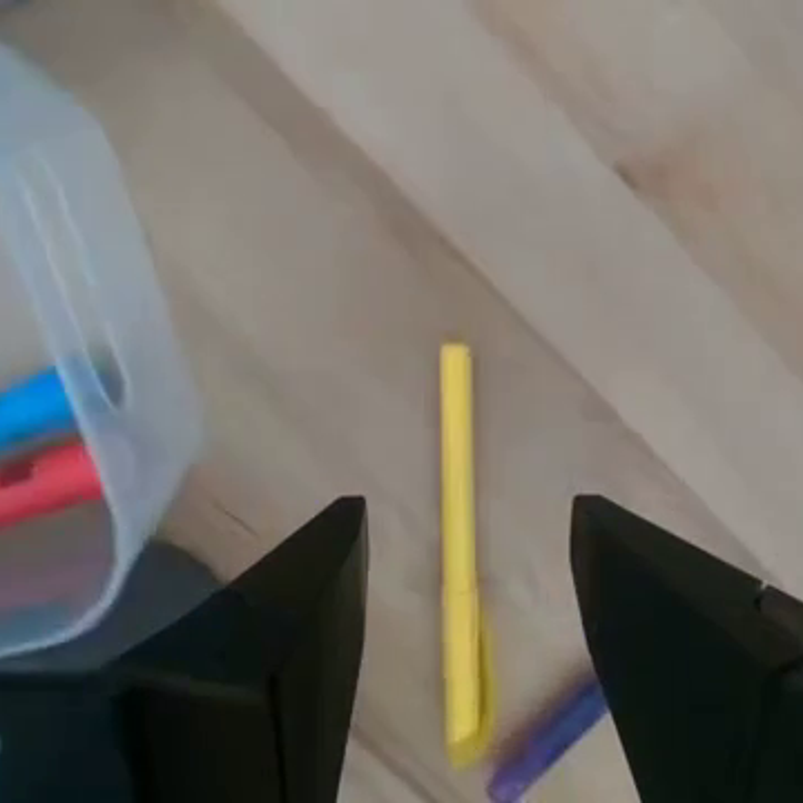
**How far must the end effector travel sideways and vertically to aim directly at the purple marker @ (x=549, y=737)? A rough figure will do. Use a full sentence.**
Move 4 cm right and 13 cm down to align with the purple marker @ (x=549, y=737).

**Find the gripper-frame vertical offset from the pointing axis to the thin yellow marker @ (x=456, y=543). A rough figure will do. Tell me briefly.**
Shift 6 cm down.

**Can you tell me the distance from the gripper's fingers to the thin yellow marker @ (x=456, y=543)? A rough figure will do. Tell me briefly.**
11 cm, roughly.

